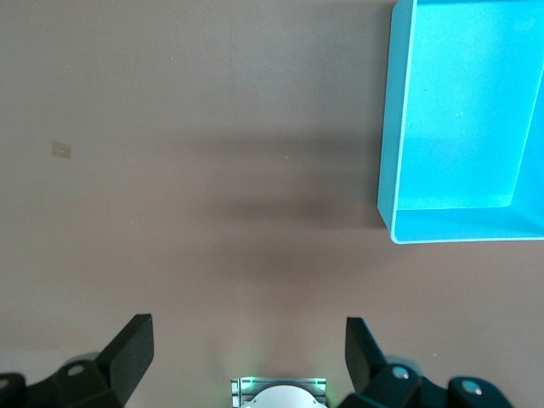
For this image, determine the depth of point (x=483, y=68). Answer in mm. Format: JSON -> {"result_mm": 466}
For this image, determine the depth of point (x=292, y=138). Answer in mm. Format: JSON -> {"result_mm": 503}
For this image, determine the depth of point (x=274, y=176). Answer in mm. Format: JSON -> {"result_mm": 524}
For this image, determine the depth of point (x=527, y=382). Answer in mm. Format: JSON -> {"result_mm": 672}
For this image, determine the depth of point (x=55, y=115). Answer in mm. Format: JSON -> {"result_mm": 494}
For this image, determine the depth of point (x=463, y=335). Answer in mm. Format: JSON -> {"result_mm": 632}
